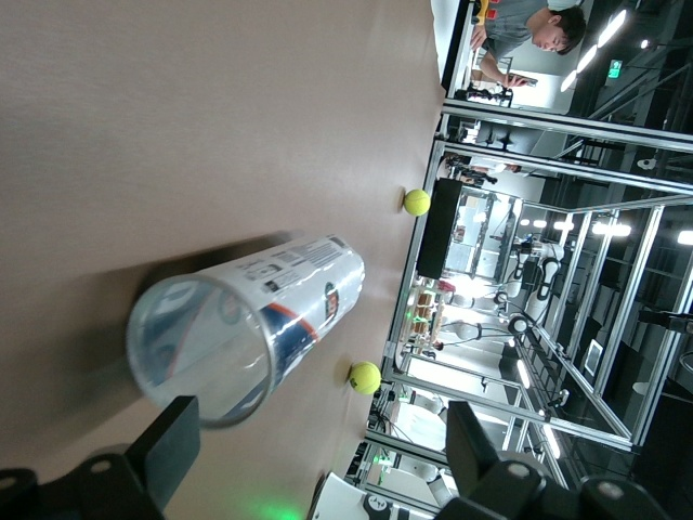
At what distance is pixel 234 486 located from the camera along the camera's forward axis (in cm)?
38.2

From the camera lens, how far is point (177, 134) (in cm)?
20.0

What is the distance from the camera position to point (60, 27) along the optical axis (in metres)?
0.135

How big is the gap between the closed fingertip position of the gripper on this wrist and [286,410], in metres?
0.347

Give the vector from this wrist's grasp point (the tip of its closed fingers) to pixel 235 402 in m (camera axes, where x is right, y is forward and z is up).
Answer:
(-0.047, 0.046, -0.007)

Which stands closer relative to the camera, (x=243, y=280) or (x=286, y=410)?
(x=243, y=280)

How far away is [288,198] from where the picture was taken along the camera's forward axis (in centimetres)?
35.2

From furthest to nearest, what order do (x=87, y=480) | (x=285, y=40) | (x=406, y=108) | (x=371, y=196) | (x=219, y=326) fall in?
(x=406, y=108) → (x=371, y=196) → (x=285, y=40) → (x=219, y=326) → (x=87, y=480)

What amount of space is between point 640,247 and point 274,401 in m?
2.565

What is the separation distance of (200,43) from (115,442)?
7.92 inches

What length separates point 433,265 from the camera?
207.5cm

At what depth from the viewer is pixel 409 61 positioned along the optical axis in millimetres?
709

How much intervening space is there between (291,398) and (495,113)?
1208 mm

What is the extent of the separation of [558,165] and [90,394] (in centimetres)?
206.9

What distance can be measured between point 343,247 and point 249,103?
0.447 ft

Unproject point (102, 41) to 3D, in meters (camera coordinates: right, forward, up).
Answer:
(-0.090, 0.151, 0.081)

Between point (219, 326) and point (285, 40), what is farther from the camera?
point (285, 40)

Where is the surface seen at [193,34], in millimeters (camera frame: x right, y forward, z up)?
(-73, 195, 108)

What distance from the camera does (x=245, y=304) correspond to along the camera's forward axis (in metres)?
0.193

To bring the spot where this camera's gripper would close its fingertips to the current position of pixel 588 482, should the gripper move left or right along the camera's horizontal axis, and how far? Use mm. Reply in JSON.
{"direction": "right", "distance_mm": 68}

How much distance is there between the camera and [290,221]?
0.369m

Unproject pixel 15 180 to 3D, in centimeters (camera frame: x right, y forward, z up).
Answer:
(-10.7, 13.3, 2.7)

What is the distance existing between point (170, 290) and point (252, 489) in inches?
12.85

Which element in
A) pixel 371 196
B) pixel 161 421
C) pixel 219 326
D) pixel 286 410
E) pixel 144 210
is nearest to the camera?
pixel 161 421

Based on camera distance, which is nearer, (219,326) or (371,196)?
(219,326)

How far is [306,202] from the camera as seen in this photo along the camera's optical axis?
0.394 m

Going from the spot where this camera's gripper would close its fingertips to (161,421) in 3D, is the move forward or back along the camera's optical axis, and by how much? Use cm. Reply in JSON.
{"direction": "back", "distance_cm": 3.6}
